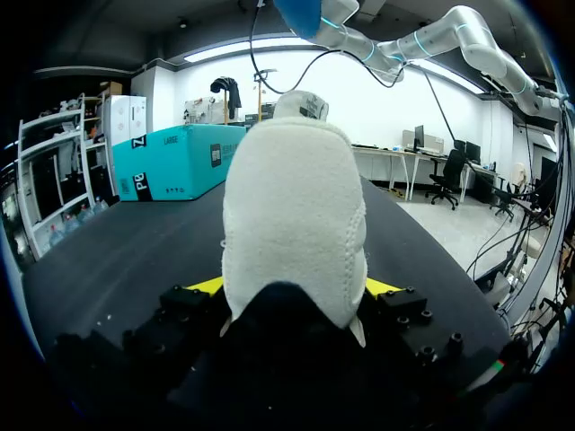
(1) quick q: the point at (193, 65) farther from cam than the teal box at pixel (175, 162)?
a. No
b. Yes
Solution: b
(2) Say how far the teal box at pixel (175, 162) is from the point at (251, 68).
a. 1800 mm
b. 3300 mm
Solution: b
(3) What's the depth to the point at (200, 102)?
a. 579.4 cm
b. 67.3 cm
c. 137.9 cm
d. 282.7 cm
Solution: d
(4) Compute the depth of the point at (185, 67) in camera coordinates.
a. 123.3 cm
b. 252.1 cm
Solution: b
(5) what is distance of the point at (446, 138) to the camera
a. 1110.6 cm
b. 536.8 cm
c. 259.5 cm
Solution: c
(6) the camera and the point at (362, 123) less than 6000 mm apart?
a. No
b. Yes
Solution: b
